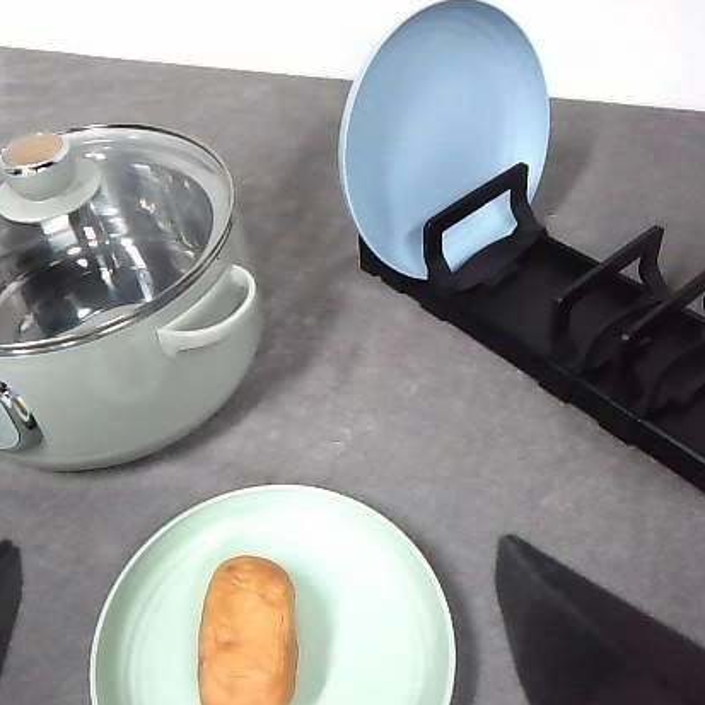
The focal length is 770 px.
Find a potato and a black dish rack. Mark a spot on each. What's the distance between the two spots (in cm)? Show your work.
Potato: at (246, 635), depth ≈ 39.8 cm
Black dish rack: at (681, 350), depth ≈ 51.7 cm
Difference across the image ≈ 32.5 cm
Depth difference = 51.7 - 39.8 = 11.9 cm
Distance = sqrt(difference across the image^2 + depth difference^2) = sqrt(32.5^2 + 11.9^2) = 34.6 cm
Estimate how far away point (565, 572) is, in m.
0.114
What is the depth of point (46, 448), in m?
0.510
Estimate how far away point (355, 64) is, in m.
0.866
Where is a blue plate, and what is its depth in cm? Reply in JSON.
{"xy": [446, 103], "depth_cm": 59.0}
